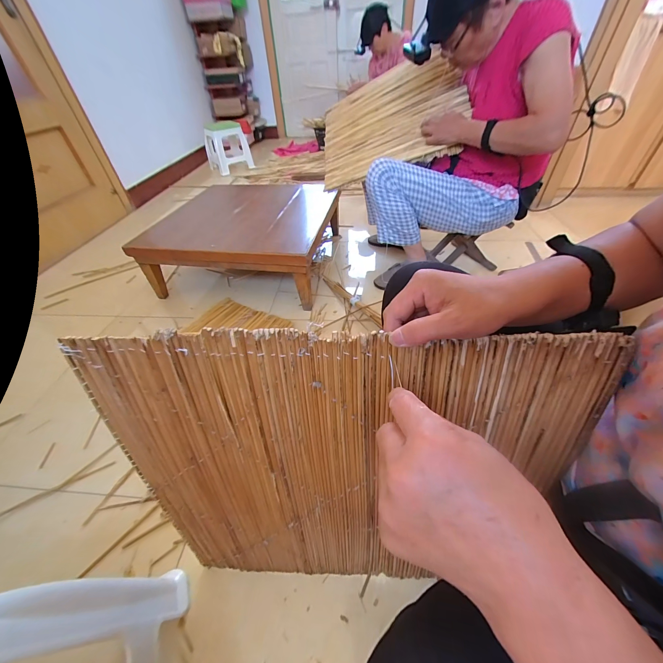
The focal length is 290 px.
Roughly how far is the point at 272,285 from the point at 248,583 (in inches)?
37.29

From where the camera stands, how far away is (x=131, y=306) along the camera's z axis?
1087 mm

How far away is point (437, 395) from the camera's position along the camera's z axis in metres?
0.28

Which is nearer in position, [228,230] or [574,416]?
[574,416]

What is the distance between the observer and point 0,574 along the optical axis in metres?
0.55

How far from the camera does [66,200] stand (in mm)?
1390

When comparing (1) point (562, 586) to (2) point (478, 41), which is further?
(2) point (478, 41)

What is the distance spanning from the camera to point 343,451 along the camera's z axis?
32.7 cm

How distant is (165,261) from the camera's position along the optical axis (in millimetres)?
968

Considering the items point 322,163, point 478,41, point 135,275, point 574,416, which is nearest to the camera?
point 574,416

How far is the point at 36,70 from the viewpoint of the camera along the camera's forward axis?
1116mm

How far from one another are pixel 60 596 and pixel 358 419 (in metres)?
0.40

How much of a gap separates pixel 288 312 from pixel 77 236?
4.216 ft

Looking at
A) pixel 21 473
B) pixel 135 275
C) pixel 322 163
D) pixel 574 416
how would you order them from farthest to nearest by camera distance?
pixel 322 163
pixel 135 275
pixel 21 473
pixel 574 416

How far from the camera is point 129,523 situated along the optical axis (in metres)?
0.59

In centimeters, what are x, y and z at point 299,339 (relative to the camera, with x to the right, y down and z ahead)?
(-2.8, 0.7, 25.3)

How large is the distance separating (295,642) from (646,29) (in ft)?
7.68

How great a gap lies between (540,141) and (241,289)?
1.03 meters

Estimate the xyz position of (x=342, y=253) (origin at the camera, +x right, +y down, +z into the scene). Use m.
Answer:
(0.051, -0.365, 1.330)

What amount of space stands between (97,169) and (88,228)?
295 mm

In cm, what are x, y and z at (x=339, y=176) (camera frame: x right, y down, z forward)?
(2.8, -56.2, 103.6)

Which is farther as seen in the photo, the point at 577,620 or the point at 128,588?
the point at 128,588

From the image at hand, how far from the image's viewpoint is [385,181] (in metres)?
0.90
